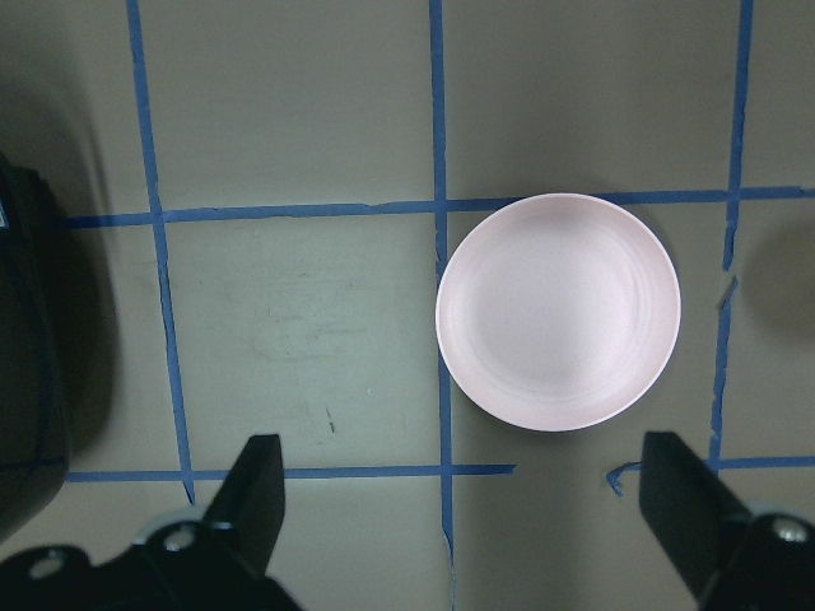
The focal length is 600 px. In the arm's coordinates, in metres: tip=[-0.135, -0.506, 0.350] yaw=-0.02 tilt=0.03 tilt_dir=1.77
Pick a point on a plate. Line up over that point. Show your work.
Plate: at (558, 304)
Going straight down, the gripper lands at: (444, 281)
Error right in the image ≈ 0.097 m
Error up in the image ≈ -0.024 m
Image right, in the arm's axes = (cos(yaw), sin(yaw)) = (cos(-0.02), sin(-0.02)) = (1.000, -0.020)
Image up, in the arm's axes = (-sin(yaw), cos(yaw)) = (0.020, 1.000)
Move = error right × image right + error up × image up = 0.097 × (1.000, -0.020) + (-0.024) × (0.020, 1.000) = (0.097, -0.026) m
New position = tip + move = (-0.135, -0.506) + (0.097, -0.026) = (-0.038, -0.532) m
Distance to move = √(0.097² + (-0.026)²) = 0.100 m
Lined up already (within 0.02 m)? 0.100 ≥ 0.02, so no
